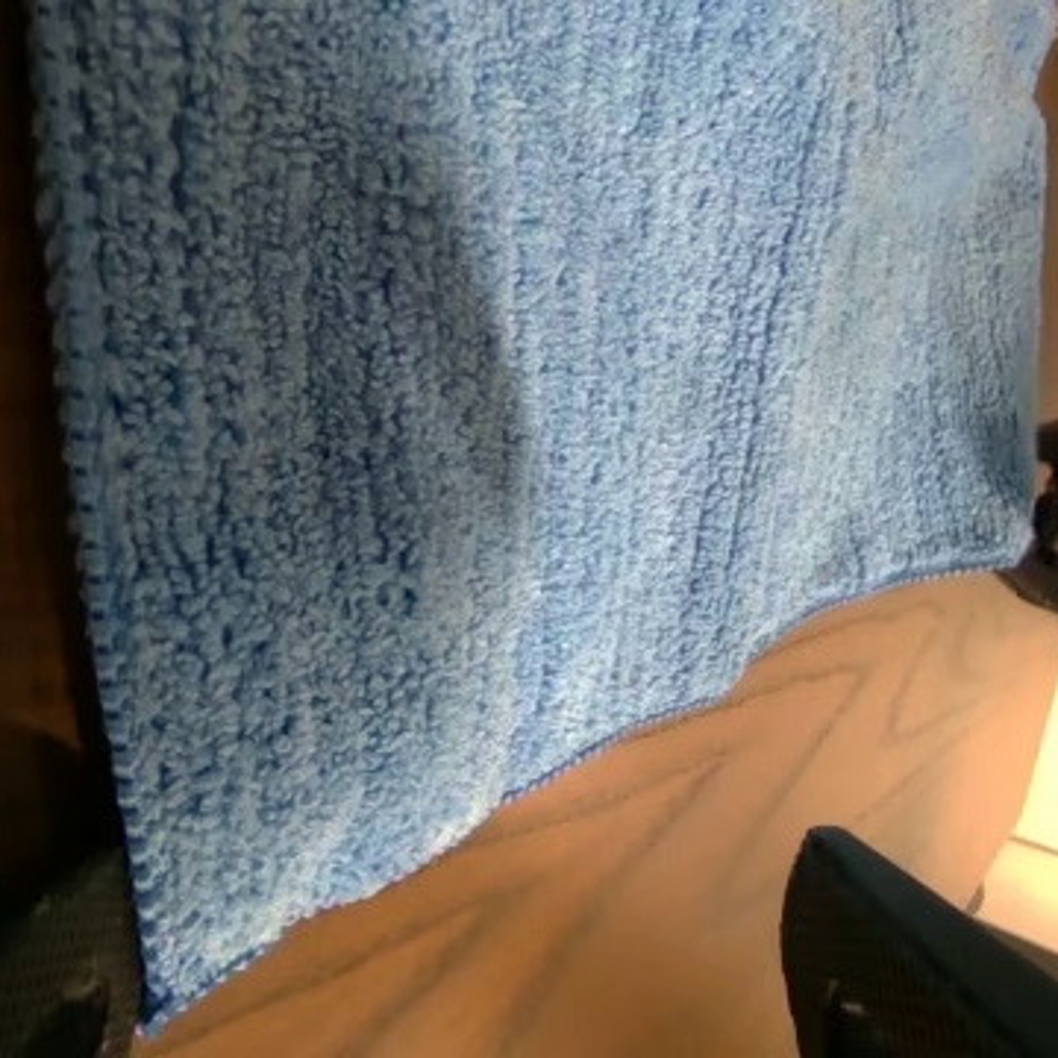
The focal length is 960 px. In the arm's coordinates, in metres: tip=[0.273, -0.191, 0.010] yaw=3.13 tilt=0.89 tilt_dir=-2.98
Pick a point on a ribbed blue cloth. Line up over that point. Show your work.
Ribbed blue cloth: pixel (548, 292)
Going straight down, the gripper lands at: (341, 809)
Error right in the picture ≈ 0.036 m
Error up in the picture ≈ 0.053 m
Picture right, in the arm's axes = (cos(yaw), sin(yaw)) = (cos(3.13), sin(3.13)) = (-1.000, 0.012)
Picture up, in the arm's axes = (-sin(yaw), cos(yaw)) = (-0.012, -1.000)
Move = error right * picture right + error up * picture up = 0.036 * (-1.000, 0.012) + 0.053 * (-0.012, -1.000) = (-0.037, -0.053) m
Target = tip + move = (0.273, -0.191) + (-0.037, -0.053) = (0.236, -0.244) m
Distance to move = sqrt((-0.037)^2 + (-0.053)^2) = 0.065 m
Lined up before the move (within 0.02 m)? 0.065 >= 0.02, so no
